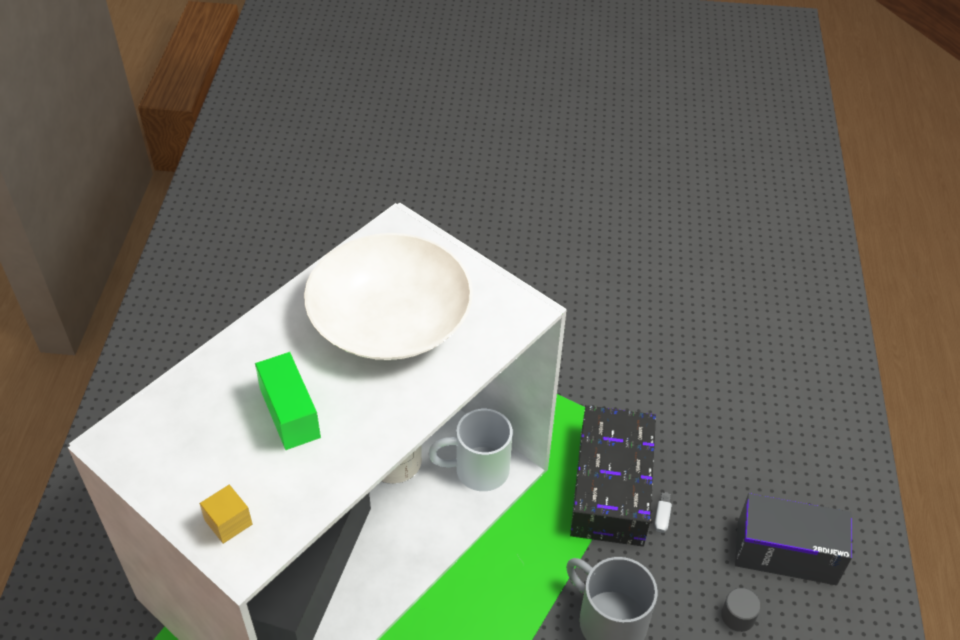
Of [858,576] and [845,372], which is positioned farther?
[845,372]

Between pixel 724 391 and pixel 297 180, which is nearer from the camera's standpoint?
pixel 724 391

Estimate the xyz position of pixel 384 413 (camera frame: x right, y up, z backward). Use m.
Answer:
(-0.099, -0.097, -1.165)

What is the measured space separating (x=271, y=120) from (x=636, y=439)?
0.919 metres

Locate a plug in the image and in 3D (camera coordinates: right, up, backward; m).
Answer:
(663,513), at (0.238, -0.251, -1.459)

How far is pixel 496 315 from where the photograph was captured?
4.120ft

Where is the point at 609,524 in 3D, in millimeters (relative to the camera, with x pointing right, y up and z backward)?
(162, -256, -1409)

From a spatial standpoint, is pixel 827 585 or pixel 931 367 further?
pixel 931 367

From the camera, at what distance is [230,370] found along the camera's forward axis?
119.8cm

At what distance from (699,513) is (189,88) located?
6.905ft

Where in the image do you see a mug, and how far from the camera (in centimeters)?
[615,598], 138.8 centimeters

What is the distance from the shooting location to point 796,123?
78.80 inches

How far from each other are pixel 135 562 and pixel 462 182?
2.903ft

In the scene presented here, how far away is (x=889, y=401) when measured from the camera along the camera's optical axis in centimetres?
268.9

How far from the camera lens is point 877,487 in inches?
59.28

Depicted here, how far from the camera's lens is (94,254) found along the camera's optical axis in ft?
9.167

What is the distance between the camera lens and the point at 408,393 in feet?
3.880

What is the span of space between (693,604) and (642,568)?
0.112 metres

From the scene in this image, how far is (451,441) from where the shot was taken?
1438 millimetres
